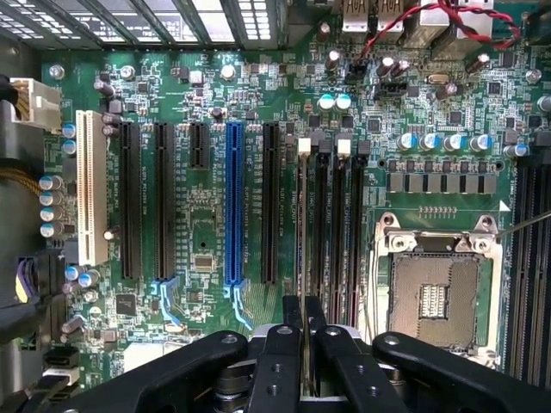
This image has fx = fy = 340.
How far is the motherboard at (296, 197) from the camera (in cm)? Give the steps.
Physical size ≈ 27.0 cm
Edge pixels: (47, 209), (517, 188)
Size in the image = sqrt((517 - 47)^2 + (209 - 188)^2) = 470 px
Distance = focal length * physical size / size in the image = 340 * 27.0 / 470 = 19.5 cm
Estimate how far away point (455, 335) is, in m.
0.20
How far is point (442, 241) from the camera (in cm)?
19.4
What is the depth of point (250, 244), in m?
0.20
